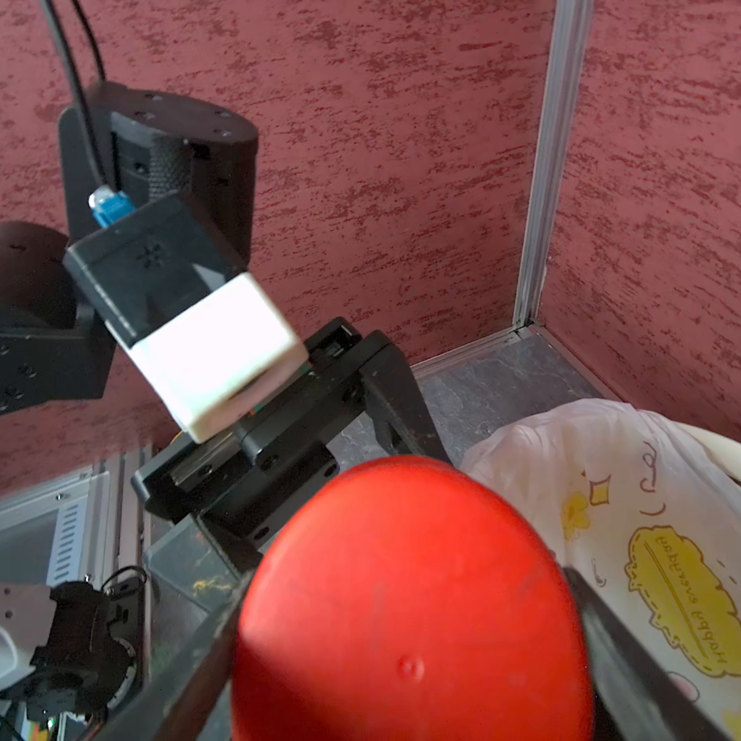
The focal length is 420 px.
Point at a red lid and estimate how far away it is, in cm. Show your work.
Position in the image: (411, 631)
Edges: (246, 599), (572, 599)
Apparent size = 572 - 246 = 326 px
Physical size ≈ 6.0 cm
Depth = focal length * physical size / apparent size = 420 * 6.0 / 326 = 7.7 cm
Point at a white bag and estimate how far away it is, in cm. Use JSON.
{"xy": [638, 513], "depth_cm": 30.7}
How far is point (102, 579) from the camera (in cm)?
54.3
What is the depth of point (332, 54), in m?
0.47
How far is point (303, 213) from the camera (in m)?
0.56
